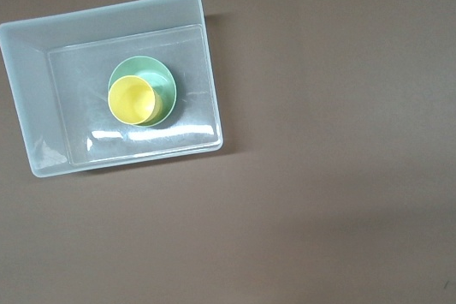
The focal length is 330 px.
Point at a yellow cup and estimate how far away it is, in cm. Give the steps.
Location: (134, 103)
Endpoints: (116, 117), (149, 85)
Size in the image = √((149 − 116)² + (117 − 85)²) = 46 px
True size ≈ 7.7 cm
Distance = focal length × true size ÷ size in the image = 330 × 7.7 ÷ 46 = 55.2 cm
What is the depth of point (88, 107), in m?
0.620
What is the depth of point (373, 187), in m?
0.636
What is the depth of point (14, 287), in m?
0.676
